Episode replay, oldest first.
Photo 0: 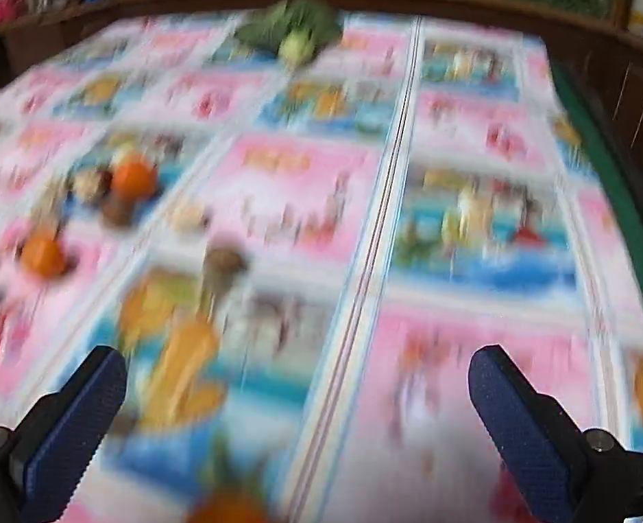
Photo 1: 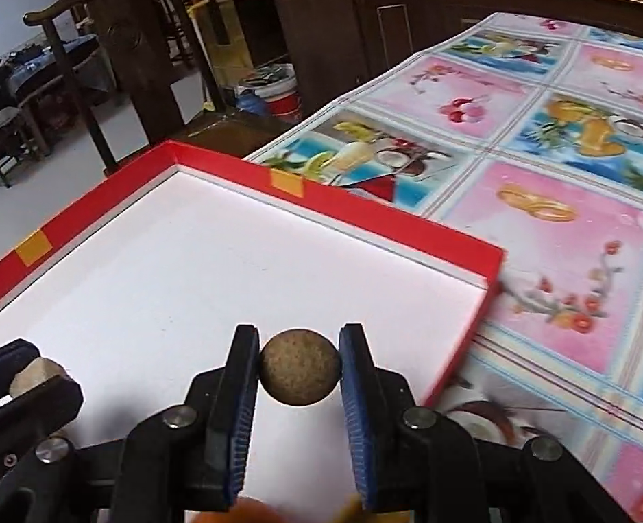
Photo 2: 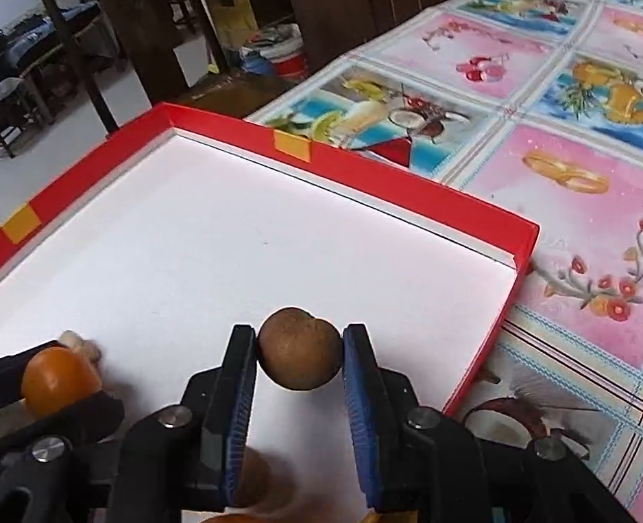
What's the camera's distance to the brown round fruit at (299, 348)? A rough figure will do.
About 11cm
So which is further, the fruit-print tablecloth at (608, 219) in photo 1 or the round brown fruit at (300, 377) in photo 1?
The fruit-print tablecloth
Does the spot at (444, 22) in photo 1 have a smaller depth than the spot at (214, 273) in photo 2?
No
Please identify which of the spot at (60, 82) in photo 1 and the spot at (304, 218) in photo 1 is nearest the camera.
The spot at (304, 218) in photo 1
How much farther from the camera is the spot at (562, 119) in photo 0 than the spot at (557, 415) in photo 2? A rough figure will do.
26cm
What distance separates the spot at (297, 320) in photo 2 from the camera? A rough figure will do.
About 12cm
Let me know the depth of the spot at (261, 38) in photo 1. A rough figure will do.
About 185cm
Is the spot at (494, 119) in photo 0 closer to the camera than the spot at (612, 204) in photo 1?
No
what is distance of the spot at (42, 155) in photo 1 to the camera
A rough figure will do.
About 278cm
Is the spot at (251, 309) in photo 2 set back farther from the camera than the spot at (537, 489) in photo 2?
Yes
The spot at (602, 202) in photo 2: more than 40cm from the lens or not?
No
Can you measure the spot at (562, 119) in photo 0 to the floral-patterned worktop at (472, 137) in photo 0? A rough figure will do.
About 14cm
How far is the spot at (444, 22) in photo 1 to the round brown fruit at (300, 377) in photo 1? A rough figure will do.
About 140cm
